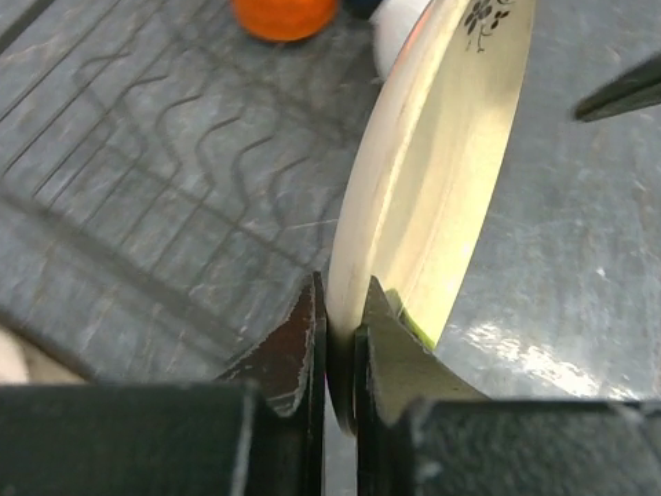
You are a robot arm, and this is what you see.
the plate near column 433, row 150/the rack near column 137, row 150 farther from lens = the rack
depth reading for pixel column 595, row 211 = 41.5 cm
pixel column 281, row 160 observed depth = 42.3 cm
